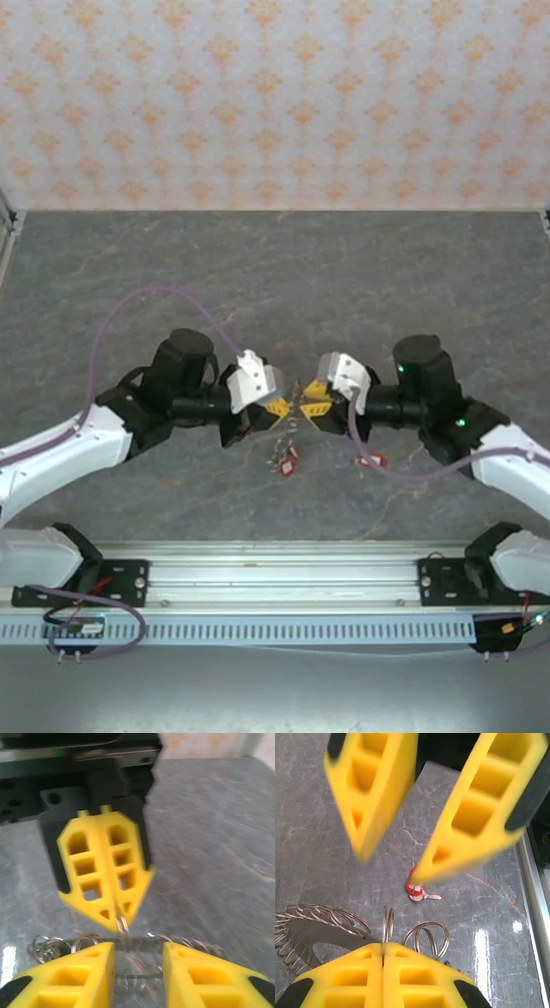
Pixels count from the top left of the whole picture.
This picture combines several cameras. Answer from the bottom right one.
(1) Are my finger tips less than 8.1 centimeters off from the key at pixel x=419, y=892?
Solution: no
